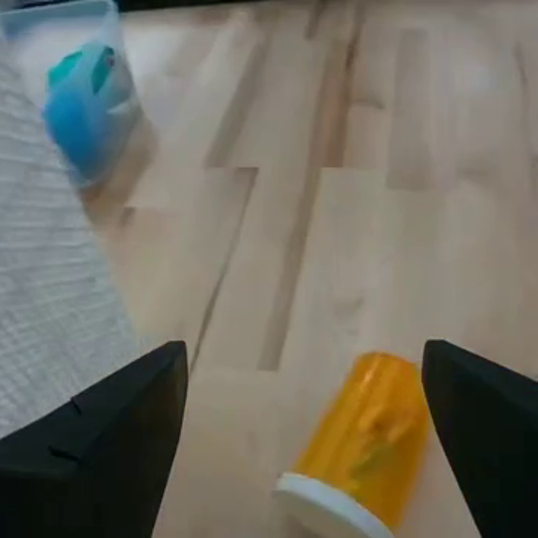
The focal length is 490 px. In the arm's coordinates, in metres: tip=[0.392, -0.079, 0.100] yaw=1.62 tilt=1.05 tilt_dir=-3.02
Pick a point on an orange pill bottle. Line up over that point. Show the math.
Orange pill bottle: at (363, 446)
Where the gripper would land: (324, 464)
Offset right in the image: about 0.014 m
Offset up in the image: about 0.006 m
Image right, in the arm's axes = (cos(yaw), sin(yaw)) = (cos(1.62), sin(1.62)) = (-0.049, 0.999)
Image up, in the arm's axes = (-sin(yaw), cos(yaw)) = (-0.999, -0.049)
Move = offset right * image right + offset up * image up = 0.014 * (-0.049, 0.999) + 0.006 * (-0.999, -0.049) = (-0.007, 0.014) m
New position = tip + move = (0.392, -0.079) + (-0.007, 0.014) = (0.385, -0.065) m
Length of the move = sqrt((-0.007)^2 + 0.014^2) = 0.016 m
Lined up to begin with (within 0.02 m)? 0.016 < 0.02, so yes
